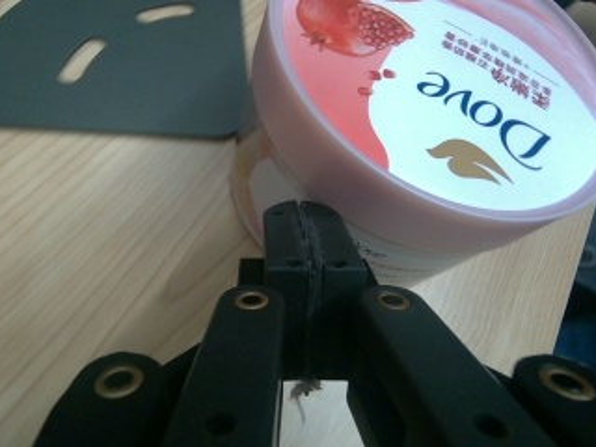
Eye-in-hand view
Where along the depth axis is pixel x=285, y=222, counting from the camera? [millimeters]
From the viewpoint of this photo, pixel x=285, y=222 is 93mm away.
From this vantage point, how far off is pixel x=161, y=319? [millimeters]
Looking through the camera, pixel x=161, y=319 is about 125mm away.
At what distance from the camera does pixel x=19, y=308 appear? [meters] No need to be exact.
The estimated depth of pixel x=19, y=308 from the camera is 0.11m.
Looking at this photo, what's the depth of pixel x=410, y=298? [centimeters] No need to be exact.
Along the camera's viewing axis, pixel x=410, y=298 is 8cm out.
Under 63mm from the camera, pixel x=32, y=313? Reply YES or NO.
NO
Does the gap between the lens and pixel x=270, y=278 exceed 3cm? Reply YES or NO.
YES
